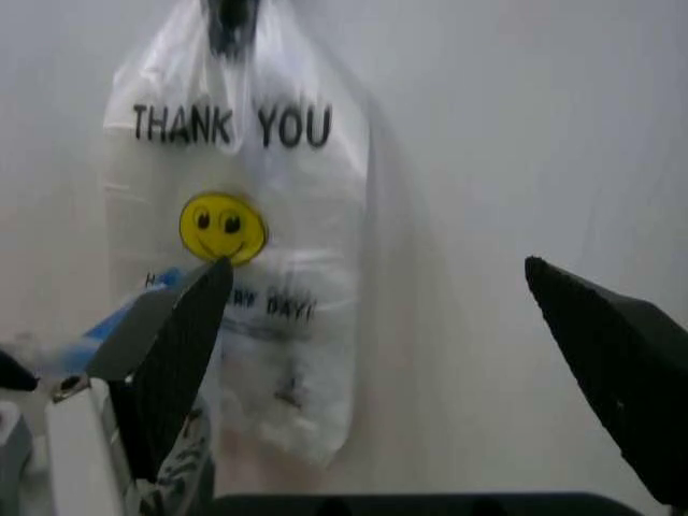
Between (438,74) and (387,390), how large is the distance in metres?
0.258

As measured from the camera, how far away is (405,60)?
1.164 ft

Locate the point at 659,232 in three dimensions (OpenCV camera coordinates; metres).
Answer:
(0.294, -0.019, 0.319)

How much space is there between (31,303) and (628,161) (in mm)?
749

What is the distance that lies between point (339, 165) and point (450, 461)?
0.895 ft

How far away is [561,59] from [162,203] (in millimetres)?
427

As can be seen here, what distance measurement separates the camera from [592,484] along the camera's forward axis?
359 millimetres

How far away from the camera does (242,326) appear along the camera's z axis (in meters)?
0.382

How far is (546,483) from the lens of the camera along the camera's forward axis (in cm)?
36.9

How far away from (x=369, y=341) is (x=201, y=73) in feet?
0.939

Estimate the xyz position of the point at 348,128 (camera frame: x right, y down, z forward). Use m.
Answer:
(0.008, -0.096, 0.339)

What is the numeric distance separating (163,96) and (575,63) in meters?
0.422

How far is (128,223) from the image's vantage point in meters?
0.415

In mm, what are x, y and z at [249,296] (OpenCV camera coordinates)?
(-97, 28, 374)

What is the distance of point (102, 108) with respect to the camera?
0.449 m

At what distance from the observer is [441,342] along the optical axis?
374 millimetres

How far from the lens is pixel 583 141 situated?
12.82 inches

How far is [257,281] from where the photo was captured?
0.369 m
